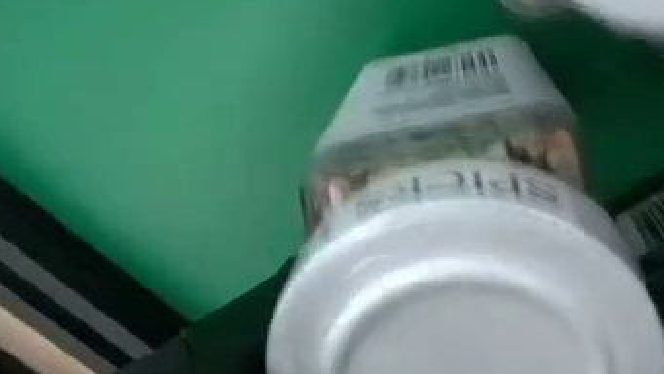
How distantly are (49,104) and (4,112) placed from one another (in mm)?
14

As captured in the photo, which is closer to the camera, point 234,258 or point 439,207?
point 439,207

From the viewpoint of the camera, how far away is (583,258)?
0.066m

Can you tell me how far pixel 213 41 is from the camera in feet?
0.594

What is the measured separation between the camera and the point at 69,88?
0.194 m

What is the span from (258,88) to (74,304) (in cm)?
8.4

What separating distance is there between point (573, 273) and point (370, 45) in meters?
0.118

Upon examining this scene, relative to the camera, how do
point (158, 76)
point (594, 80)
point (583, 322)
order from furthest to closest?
point (158, 76) → point (594, 80) → point (583, 322)

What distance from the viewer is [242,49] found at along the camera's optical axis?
0.180 metres

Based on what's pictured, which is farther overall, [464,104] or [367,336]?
[464,104]

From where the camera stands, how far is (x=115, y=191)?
0.205 meters

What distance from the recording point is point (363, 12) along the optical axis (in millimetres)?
170

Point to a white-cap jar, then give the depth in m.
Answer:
(468, 337), 0.070 m

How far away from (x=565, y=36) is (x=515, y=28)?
0.013 meters

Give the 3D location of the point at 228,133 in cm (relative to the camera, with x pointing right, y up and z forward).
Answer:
(-2.9, 1.6, 19.1)

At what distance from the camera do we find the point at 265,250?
205 mm

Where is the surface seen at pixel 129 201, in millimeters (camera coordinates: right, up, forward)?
(-61, -4, 205)

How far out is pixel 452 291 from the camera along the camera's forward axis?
0.069m
